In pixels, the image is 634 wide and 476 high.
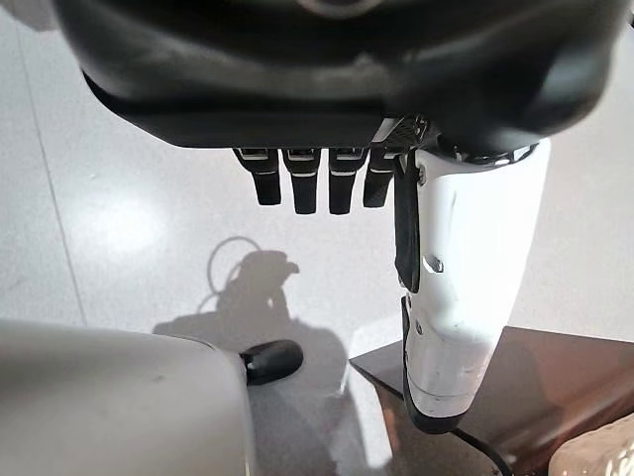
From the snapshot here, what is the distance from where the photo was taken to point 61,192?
0.57 m

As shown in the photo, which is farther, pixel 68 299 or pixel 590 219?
pixel 590 219

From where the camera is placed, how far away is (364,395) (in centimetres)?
59.6

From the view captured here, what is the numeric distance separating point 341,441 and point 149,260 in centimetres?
47.0

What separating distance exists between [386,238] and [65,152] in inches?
25.16

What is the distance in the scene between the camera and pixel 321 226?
66.5 centimetres

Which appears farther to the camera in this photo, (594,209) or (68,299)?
(594,209)

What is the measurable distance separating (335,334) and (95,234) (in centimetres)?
46.8

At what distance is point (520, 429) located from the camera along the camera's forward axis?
0.27 m

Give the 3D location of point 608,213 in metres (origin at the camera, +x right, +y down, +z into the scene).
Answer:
(0.697, -0.046, 0.788)

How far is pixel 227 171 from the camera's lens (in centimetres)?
65.4

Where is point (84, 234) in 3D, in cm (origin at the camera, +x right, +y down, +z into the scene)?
(-42.4, 0.4, 56.4)

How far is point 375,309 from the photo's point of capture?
0.64 metres

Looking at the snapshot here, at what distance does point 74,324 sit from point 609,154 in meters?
1.25

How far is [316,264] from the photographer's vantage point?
64.1 centimetres

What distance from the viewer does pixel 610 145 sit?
33.45 inches

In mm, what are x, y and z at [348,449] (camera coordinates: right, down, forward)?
(39, 384, 568)

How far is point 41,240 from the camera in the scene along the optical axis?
548mm

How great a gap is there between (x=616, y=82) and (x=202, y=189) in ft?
3.86

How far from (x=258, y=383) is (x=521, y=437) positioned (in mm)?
416
